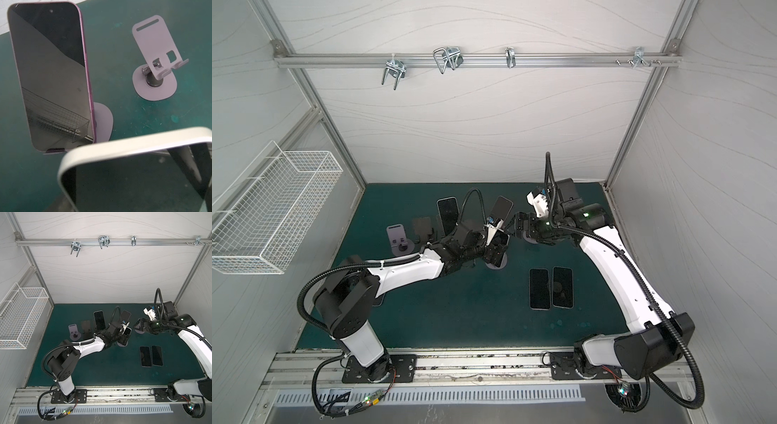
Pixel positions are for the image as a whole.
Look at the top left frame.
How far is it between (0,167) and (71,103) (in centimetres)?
15.0

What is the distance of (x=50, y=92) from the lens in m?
0.179

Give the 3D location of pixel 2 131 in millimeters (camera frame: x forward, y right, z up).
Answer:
(276, -152, -36)

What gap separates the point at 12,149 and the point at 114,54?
0.226 meters

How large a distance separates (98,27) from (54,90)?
0.248 m

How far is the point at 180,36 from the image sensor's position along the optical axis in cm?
31.5

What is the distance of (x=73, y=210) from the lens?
0.292 feet

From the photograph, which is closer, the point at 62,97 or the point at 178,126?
the point at 62,97

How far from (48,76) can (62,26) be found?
0.162 ft

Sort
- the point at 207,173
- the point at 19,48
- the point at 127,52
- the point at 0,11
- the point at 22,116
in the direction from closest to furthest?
the point at 207,173 < the point at 19,48 < the point at 22,116 < the point at 127,52 < the point at 0,11

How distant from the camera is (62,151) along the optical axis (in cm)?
19.2

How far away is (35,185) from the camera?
0.230 m

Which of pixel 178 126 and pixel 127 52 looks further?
pixel 127 52

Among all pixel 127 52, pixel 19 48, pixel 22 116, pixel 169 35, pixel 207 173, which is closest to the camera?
pixel 207 173

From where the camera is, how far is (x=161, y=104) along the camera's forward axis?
248mm

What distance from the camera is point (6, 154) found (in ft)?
0.844

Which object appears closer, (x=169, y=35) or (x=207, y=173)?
(x=207, y=173)

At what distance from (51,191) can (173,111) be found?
207 mm

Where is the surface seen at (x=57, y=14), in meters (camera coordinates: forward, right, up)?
(0.160, -0.044, 0.084)

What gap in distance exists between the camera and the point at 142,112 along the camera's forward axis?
24.9 centimetres

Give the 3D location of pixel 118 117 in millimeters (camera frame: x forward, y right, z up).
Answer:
(253, 22, -17)

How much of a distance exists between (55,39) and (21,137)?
163 millimetres

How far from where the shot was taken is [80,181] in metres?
0.065
